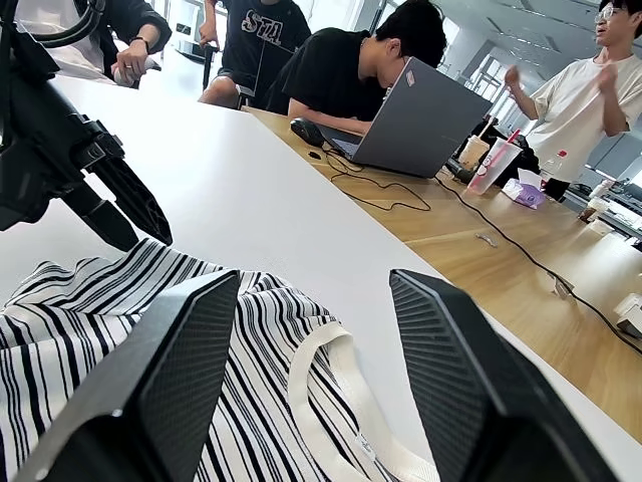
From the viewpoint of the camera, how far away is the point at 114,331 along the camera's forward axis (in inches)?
7.69

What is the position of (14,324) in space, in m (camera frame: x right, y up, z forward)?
(-0.174, -0.038, 0.171)

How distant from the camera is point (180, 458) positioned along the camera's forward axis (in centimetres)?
6.4

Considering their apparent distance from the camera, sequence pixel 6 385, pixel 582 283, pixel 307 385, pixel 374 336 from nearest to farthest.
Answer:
1. pixel 6 385
2. pixel 307 385
3. pixel 374 336
4. pixel 582 283

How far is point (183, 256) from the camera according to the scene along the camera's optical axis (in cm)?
27.7

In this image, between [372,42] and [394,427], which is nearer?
[394,427]

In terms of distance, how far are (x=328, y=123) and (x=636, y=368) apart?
0.924m

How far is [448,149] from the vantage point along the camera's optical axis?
0.882m

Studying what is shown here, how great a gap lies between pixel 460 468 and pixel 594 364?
54.4 cm

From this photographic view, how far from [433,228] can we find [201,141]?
18.51 inches

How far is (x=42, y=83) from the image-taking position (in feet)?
0.609

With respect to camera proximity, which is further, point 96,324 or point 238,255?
point 238,255

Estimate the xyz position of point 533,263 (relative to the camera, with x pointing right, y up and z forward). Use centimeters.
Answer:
(48.8, -1.2, 69.9)

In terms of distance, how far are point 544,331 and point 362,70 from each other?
879mm

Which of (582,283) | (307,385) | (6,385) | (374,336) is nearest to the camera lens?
(6,385)

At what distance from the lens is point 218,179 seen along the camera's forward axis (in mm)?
435

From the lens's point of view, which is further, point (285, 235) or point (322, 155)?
point (322, 155)

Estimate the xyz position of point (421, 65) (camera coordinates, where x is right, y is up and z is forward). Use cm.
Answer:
(21.2, 40.0, 63.4)

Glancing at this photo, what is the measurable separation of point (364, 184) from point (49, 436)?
26.61 inches

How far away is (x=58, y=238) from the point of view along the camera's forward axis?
0.252 metres

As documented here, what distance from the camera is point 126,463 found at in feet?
0.169

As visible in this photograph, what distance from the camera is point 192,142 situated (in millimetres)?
500

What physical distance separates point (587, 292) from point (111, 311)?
34.78 inches
